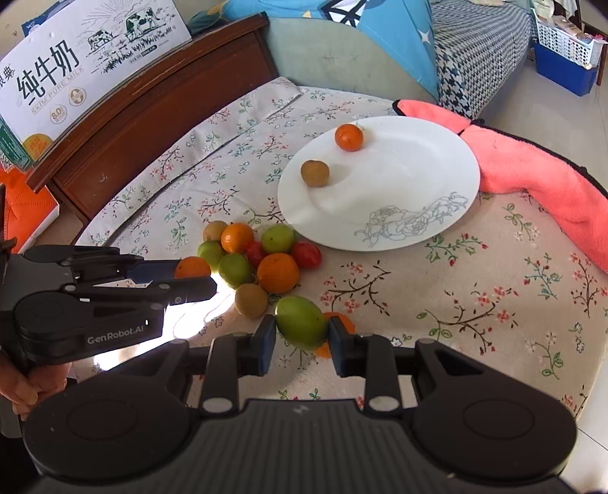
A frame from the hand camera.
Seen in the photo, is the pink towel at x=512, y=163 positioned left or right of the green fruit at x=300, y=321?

right

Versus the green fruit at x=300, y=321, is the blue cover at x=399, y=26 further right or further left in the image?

right

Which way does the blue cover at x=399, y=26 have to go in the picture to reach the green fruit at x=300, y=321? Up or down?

down

